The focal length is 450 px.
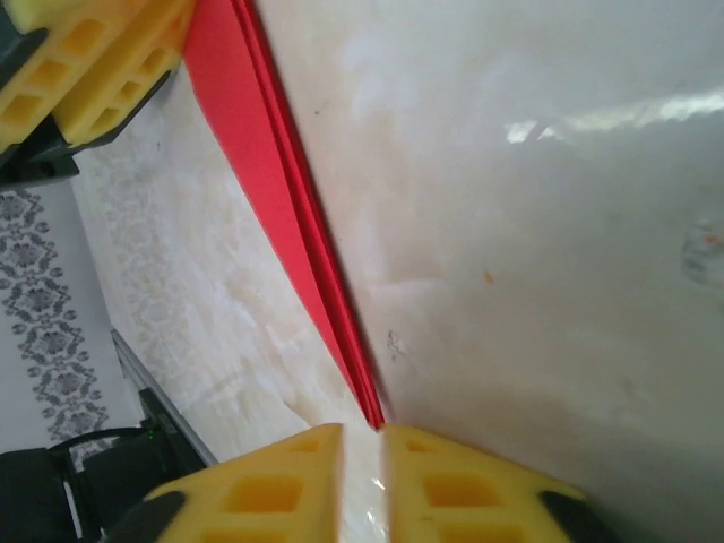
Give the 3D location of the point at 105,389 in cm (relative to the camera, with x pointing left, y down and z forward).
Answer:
(35.4, 15.6, 60.8)

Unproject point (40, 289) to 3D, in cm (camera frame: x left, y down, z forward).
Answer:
(40.5, 1.6, 55.2)

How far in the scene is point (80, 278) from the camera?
57.3 centimetres

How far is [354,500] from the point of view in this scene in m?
0.122

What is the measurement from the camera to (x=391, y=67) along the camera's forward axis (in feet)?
0.233

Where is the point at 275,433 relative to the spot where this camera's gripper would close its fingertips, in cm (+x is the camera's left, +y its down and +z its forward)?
(3.2, 2.2, 6.7)

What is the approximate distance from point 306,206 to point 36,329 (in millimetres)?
612

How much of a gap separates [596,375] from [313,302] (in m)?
0.064

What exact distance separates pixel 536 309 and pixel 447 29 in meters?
0.041

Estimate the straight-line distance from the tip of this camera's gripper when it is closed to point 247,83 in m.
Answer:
0.086

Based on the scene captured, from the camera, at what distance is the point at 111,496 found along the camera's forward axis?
0.319 meters

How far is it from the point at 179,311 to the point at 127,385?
1.509 feet

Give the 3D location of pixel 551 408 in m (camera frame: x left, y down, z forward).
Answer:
(-0.027, 0.019, 0.063)

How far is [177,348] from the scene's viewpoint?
267 mm

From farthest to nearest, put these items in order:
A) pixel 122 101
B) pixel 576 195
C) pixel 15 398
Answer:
1. pixel 15 398
2. pixel 122 101
3. pixel 576 195

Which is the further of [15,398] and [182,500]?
[15,398]

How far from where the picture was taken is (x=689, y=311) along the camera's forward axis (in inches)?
1.82

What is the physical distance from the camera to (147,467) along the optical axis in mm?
337

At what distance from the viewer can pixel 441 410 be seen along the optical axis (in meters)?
0.083

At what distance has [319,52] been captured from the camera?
0.279 feet

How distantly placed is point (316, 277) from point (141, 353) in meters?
0.360

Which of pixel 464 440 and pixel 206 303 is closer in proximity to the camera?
pixel 464 440

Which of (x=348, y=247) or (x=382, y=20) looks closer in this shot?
(x=382, y=20)

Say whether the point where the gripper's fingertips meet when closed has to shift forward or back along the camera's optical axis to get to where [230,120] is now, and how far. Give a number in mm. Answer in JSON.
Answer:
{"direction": "forward", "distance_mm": 24}

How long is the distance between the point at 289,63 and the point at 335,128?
21 mm

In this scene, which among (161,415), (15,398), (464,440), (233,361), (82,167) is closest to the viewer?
(464,440)

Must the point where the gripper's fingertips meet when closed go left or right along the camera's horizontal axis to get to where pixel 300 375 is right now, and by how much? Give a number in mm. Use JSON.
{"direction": "left", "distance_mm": 19}
